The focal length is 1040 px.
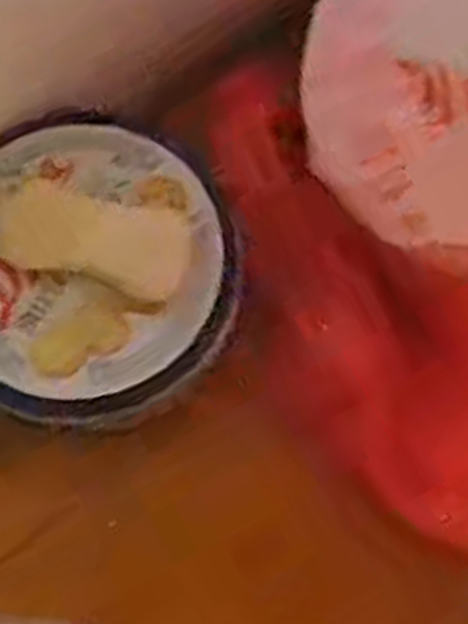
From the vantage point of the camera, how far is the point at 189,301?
18.53 inches

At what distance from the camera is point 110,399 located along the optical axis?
469 millimetres

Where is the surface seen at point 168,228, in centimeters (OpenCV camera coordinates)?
(-3.0, -3.9, 47.8)

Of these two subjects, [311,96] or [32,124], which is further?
[32,124]

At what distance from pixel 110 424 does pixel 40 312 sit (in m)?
0.06

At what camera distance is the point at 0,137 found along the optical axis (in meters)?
0.53

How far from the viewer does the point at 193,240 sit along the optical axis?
0.48 meters

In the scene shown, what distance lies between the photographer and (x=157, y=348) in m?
0.47

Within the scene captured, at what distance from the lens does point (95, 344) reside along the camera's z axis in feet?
1.54

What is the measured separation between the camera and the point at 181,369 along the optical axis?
47.0 cm

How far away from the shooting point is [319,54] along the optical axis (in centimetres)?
44.3

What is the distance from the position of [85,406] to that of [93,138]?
0.13m

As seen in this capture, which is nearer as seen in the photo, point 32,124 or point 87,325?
point 87,325

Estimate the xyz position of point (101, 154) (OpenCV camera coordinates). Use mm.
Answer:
(-63, -76, 493)

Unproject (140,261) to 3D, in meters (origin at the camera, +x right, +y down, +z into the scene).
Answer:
(-0.043, -0.024, 0.476)

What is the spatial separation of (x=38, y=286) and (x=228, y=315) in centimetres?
8.9

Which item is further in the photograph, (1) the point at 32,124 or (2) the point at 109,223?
(1) the point at 32,124

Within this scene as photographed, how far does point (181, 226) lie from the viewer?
1.568 ft

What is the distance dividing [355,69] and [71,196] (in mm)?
147

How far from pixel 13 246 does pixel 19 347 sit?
0.05m

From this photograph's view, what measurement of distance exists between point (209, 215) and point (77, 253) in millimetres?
63
